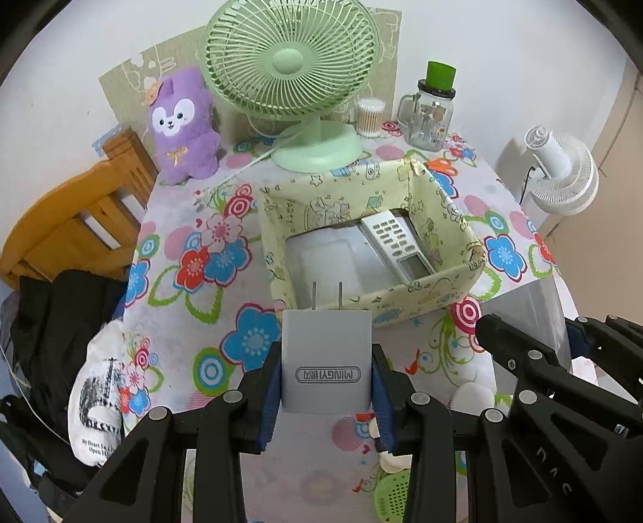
Q1. Using depth, how far is the flowered tabletop at (188, 242) from the white plug charger at (326, 359) in inches? A rough figure will do.
A1. 13 inches

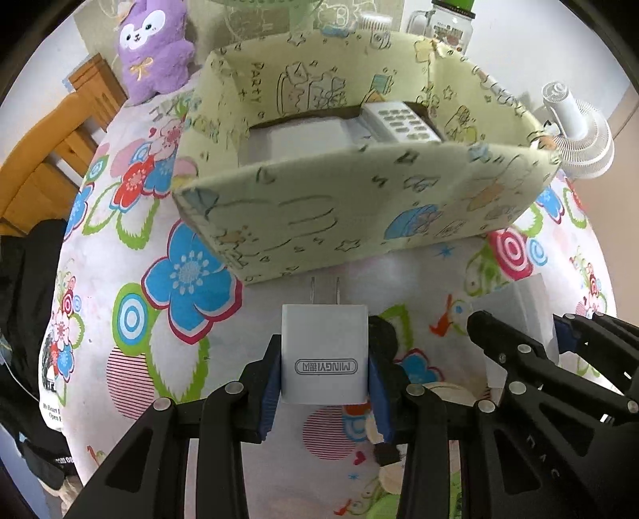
Q2. Using depth, how far is pixel (412, 313) from the white charger at (324, 351) in inches? A rough figure will do.
A2. 3 inches

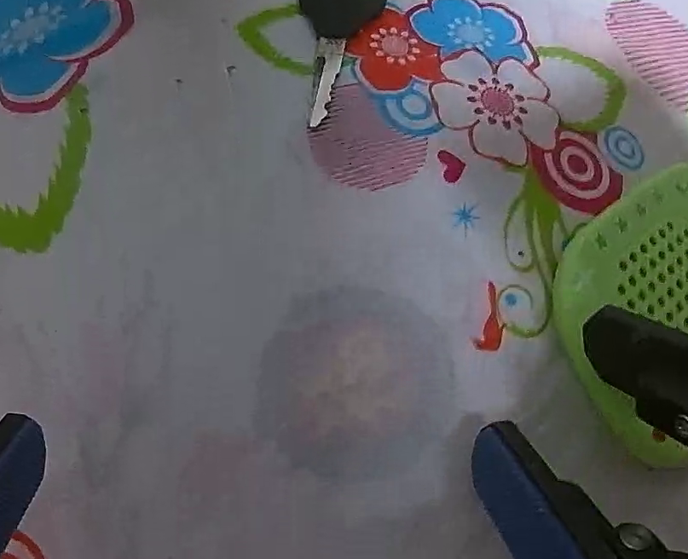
Q3. Using depth, how far is the black-headed key at (329, 34) from the table at (163, 204) in inches? A rough figure will do.
A3. 3 inches

